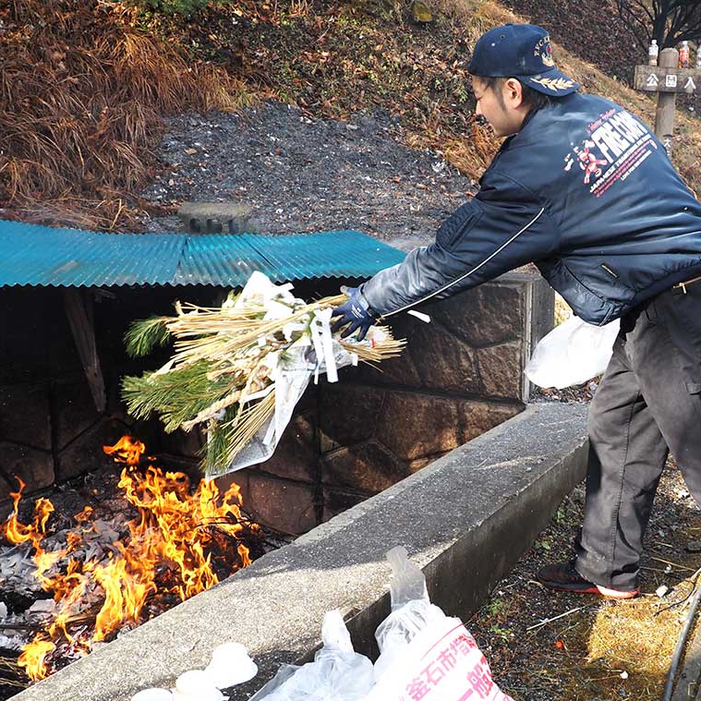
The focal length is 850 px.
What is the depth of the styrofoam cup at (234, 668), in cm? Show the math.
Opposite edges: (206, 674), (247, 649)
Real span ≈ 11.8 cm
Apparent span = sqrt((247 - 206)^2 + (674 - 649)^2) = 48 px
Distance = focal length * real span / apparent span = 850 * 11.8 / 48 = 209.0 cm
